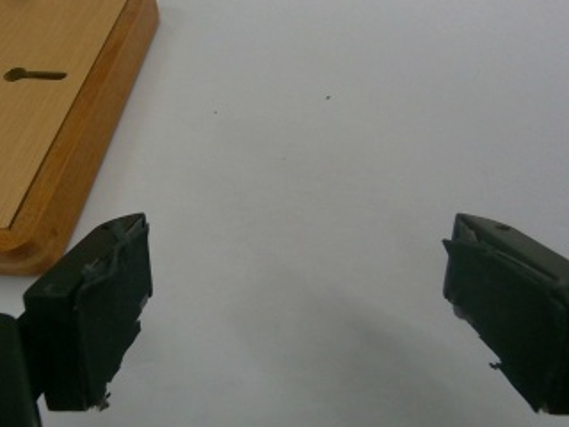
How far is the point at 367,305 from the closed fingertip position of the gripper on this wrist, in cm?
4.2

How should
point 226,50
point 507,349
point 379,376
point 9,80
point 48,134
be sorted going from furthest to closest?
point 226,50
point 9,80
point 48,134
point 379,376
point 507,349

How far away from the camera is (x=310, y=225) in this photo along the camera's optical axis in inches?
5.98

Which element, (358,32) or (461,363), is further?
(358,32)

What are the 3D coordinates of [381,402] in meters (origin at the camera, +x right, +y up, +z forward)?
(0.029, -0.058, 0.119)

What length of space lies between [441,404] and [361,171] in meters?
0.091

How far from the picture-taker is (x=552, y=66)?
207 millimetres

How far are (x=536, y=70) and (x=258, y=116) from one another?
0.146 metres

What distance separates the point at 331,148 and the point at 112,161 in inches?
3.80

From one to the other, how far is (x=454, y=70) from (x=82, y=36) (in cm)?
18.6

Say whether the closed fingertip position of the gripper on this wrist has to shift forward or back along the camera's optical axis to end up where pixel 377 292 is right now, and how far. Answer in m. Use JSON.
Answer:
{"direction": "forward", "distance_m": 0.025}

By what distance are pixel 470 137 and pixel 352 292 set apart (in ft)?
0.313

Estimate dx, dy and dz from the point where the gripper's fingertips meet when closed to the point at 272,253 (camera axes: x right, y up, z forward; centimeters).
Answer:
(-0.7, -0.9, 3.2)

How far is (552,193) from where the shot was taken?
6.43 inches

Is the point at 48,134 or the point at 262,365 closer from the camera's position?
the point at 262,365

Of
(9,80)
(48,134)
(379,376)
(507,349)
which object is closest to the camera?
(507,349)

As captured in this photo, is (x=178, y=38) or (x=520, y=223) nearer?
(x=520, y=223)

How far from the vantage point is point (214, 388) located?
11.9 cm

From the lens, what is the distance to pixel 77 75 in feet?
0.540

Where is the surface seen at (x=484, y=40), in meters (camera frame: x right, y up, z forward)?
(0.110, 0.096, 0.218)

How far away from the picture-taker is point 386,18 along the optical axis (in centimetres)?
22.8

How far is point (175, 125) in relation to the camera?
0.178m

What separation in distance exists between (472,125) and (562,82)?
6.1 centimetres

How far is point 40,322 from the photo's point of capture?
0.204ft

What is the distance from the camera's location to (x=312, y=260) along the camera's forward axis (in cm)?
14.4

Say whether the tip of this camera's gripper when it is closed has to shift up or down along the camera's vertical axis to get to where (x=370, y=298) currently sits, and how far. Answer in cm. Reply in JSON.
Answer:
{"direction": "down", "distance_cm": 2.3}

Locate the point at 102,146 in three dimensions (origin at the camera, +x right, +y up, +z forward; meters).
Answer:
(-0.079, 0.029, 0.164)
